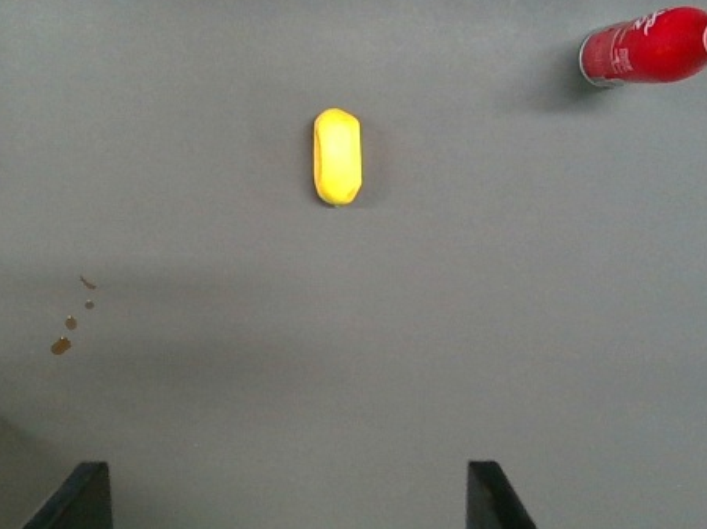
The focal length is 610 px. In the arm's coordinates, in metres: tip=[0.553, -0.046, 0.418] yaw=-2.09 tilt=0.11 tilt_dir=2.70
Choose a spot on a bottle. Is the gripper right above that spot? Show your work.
Bottle: at (670, 44)
Where the gripper would land: (306, 218)
Gap right in the picture ≈ 0.252 m
Gap up in the picture ≈ 0.134 m
Picture right, in the arm's axes = (cos(yaw), sin(yaw)) = (cos(-2.09), sin(-2.09)) = (-0.496, -0.868)
Picture up, in the arm's axes = (-sin(yaw), cos(yaw)) = (0.868, -0.496)
Move = gap right × picture right + gap up × picture up = 0.252 × (-0.496, -0.868) + 0.134 × (0.868, -0.496) = (-0.009, -0.285) m
Goal = tip + move = (0.553, -0.046) + (-0.009, -0.285) = (0.544, -0.331) m
Distance to move = √((-0.009)² + (-0.285)²) = 0.285 m
Lined up (within 0.02 m)? 0.285 ≥ 0.02, so no
